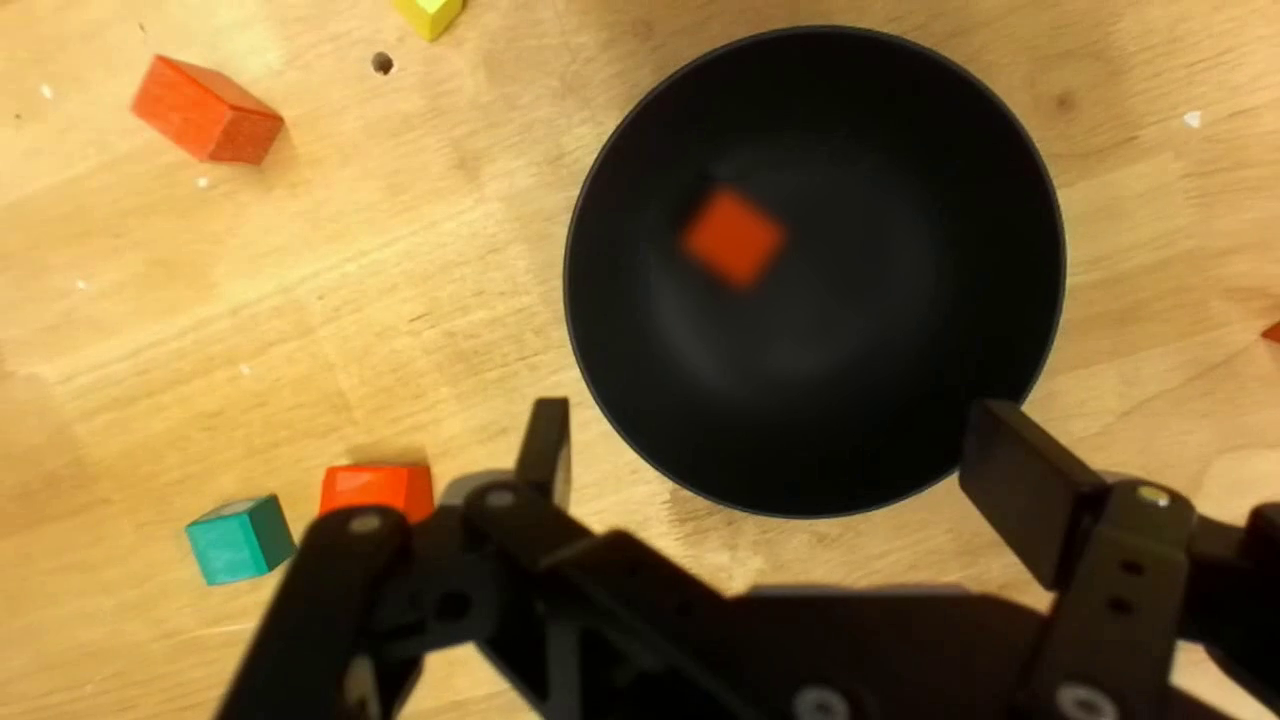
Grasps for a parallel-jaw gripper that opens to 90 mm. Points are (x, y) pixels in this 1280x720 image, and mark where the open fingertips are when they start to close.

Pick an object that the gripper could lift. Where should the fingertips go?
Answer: [[232, 460], [270, 599]]

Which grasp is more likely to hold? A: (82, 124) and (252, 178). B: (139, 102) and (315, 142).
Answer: B

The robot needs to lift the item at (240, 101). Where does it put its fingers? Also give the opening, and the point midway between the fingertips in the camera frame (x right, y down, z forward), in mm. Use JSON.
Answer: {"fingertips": [[213, 166], [257, 76]], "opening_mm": 45, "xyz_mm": [-179, -106, 321]}

